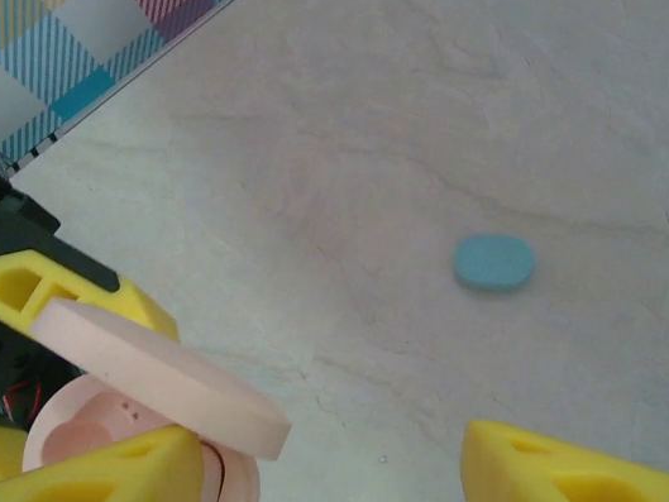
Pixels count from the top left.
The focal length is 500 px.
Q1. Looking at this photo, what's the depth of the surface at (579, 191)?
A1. The distance between the lens and the surface at (579, 191) is 0.410 metres.

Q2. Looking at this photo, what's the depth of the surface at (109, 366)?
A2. The distance between the lens and the surface at (109, 366) is 0.088 metres.

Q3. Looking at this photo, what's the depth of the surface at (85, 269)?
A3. The distance between the lens and the surface at (85, 269) is 0.132 metres.

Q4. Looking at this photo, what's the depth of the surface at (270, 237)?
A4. The distance between the lens and the surface at (270, 237) is 0.464 metres.

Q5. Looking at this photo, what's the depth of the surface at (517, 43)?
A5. The distance between the lens and the surface at (517, 43) is 0.483 metres.

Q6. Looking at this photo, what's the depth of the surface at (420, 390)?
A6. The distance between the lens and the surface at (420, 390) is 0.378 metres.

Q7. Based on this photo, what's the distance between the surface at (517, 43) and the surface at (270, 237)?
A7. The surface at (517, 43) and the surface at (270, 237) are 0.302 metres apart.

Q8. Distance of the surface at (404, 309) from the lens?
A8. The surface at (404, 309) sits 0.406 metres from the camera.

